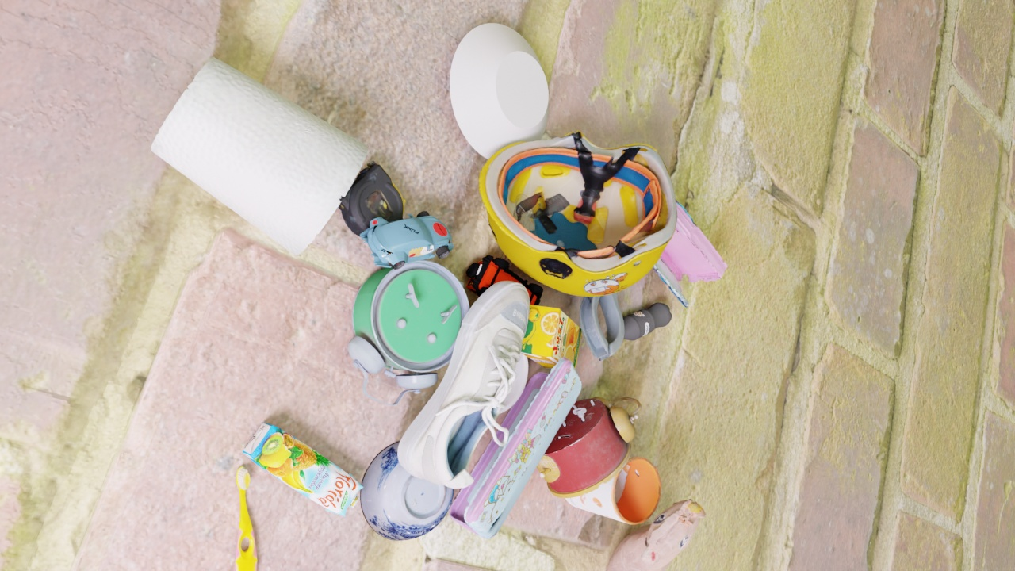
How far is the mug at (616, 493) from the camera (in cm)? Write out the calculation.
Opposite edges: (574, 507), (649, 461)
True size ≈ 11.3 cm
Size in the image = √((649 − 574)² + (507 − 461)²) = 88 px
Focal length ≈ 730 px
Depth = focal length × true size / size in the image = 730 × 11.3 / 88 = 93.7 cm
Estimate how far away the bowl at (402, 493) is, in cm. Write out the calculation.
Opposite edges: (369, 464), (438, 525)
True size ≈ 10.2 cm
Size in the image = √((438 − 369)² + (525 − 464)²) = 92 px
Depth = focal length × true size / size in the image = 730 × 10.2 / 92 = 80.9 cm
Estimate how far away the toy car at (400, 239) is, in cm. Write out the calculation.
Opposite edges: (368, 246), (448, 231)
True size ≈ 8.8 cm
Size in the image = √((448 − 368)² + (246 − 231)²) = 81 px
Depth = focal length × true size / size in the image = 730 × 8.8 / 81 = 79.3 cm
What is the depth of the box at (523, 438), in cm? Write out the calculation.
Opposite edges: (570, 361), (468, 528)
True size ≈ 22.6 cm
Size in the image = √((570 − 468)² + (528 − 361)²) = 196 px
Depth = focal length × true size / size in the image = 730 × 22.6 / 196 = 84.2 cm
